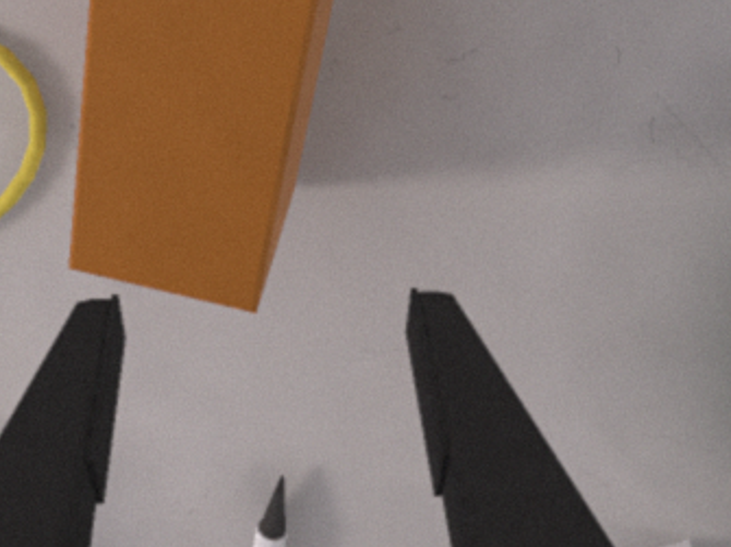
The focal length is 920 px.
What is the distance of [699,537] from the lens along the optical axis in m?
0.246

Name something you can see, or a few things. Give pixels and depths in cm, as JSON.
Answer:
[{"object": "block", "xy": [206, 42], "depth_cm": 13.4}]

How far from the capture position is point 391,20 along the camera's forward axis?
0.181 m

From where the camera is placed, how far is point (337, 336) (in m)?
0.222

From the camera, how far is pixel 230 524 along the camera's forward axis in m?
0.259

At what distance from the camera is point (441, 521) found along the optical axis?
25.1cm

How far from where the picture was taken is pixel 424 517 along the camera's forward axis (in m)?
0.251

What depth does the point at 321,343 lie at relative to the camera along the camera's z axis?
0.224 m

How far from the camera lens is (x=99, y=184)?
0.485 feet
